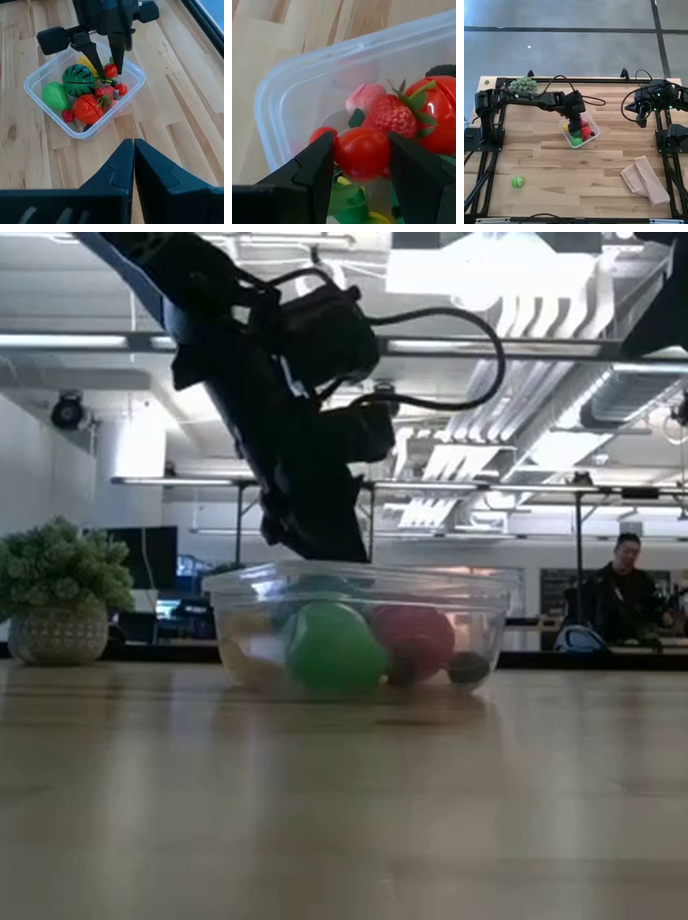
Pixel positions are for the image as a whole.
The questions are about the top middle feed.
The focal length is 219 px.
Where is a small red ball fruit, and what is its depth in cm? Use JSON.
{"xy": [356, 158], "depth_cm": 9.2}
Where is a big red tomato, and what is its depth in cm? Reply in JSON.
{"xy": [449, 112], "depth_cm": 12.8}
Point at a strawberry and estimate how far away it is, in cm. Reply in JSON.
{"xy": [392, 115], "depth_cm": 12.5}
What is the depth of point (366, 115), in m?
0.139
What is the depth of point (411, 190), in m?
0.077
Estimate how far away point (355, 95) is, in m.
0.159
